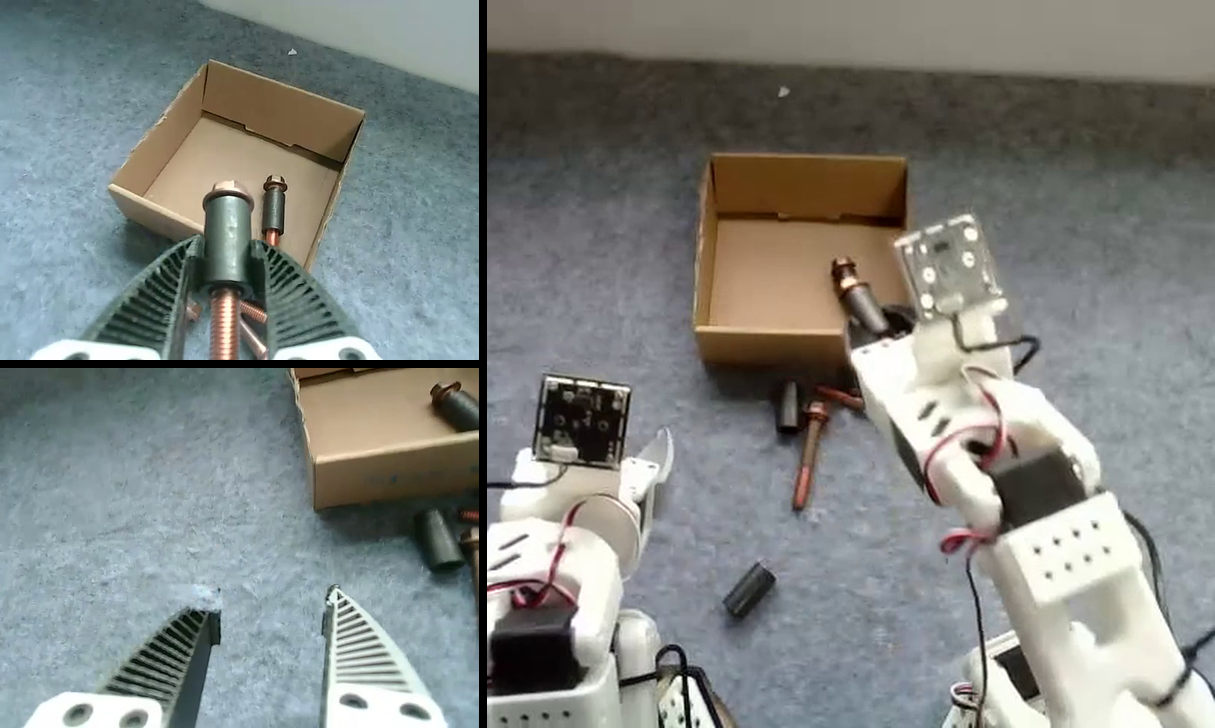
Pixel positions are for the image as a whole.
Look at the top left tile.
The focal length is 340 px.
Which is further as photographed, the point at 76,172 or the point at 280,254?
the point at 76,172

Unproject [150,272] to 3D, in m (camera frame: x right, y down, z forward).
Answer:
(-0.029, 0.027, 0.099)

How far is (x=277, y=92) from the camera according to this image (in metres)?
0.30

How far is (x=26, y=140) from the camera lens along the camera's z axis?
12.64 inches

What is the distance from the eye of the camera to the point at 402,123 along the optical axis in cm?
34.9

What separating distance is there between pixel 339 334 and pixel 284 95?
0.24 m

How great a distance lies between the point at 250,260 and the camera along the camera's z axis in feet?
0.39

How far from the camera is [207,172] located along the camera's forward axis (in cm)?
30.7

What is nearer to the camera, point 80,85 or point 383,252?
point 383,252

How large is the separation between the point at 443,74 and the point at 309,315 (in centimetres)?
38.7

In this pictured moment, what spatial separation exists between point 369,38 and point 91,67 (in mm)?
316

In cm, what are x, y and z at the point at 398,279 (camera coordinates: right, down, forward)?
(11.5, 7.6, 26.1)

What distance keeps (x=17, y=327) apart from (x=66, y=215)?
8.7 cm

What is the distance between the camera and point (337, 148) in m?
0.30

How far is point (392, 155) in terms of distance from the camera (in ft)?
1.07

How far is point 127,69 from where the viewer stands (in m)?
0.38

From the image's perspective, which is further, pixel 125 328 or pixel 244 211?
pixel 244 211
